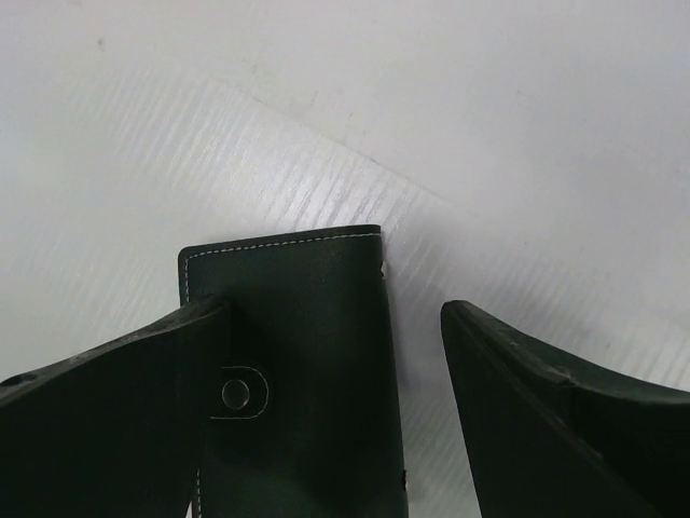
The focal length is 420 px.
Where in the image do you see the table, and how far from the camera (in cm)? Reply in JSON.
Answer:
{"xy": [485, 130], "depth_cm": 14.5}

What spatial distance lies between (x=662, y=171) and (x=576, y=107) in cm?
3.6

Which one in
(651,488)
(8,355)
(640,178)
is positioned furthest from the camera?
(8,355)

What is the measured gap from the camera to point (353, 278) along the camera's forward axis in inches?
5.17

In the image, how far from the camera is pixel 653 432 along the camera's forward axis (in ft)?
0.16

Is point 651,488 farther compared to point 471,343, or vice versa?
point 471,343

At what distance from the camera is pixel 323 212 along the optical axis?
0.15 meters

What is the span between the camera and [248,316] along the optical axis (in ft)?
0.44

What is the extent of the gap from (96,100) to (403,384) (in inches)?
6.16

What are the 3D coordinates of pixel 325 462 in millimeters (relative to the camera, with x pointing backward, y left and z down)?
(-131, 7, 64)

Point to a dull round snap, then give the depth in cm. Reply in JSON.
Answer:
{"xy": [240, 391], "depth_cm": 13.1}

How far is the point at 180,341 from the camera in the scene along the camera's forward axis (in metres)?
0.10

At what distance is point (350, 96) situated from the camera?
0.489 ft

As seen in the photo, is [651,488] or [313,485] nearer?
[651,488]

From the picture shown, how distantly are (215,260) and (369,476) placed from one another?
8.5 centimetres

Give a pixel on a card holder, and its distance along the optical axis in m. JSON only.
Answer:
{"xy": [307, 345], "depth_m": 0.131}

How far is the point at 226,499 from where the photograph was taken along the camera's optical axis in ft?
0.44

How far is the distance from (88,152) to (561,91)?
174 millimetres

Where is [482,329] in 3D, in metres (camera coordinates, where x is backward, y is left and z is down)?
(-0.107, -0.035, 0.019)

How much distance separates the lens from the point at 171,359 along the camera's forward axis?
0.10 meters
